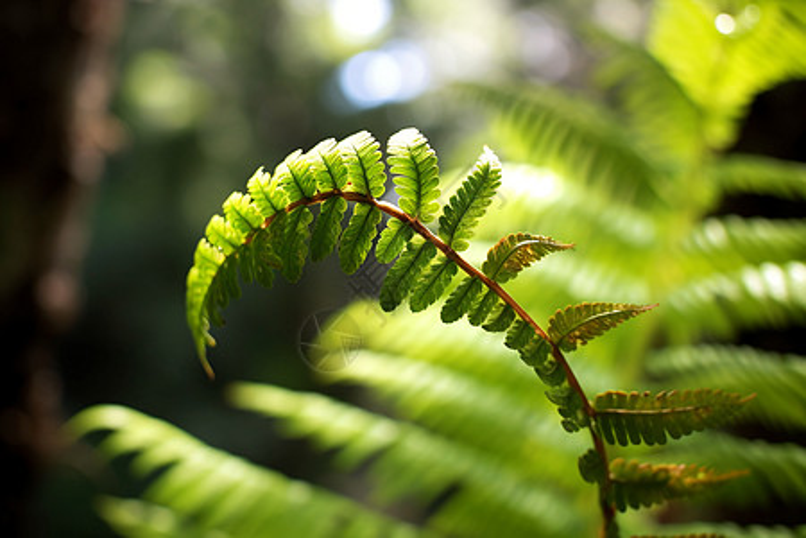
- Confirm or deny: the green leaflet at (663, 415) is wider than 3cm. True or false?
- False
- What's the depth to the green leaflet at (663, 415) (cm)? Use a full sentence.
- The range from the camera to the green leaflet at (663, 415) is 24.7cm.
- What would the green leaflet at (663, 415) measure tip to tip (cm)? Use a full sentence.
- The span of the green leaflet at (663, 415) along its longest direction is 4.3cm.
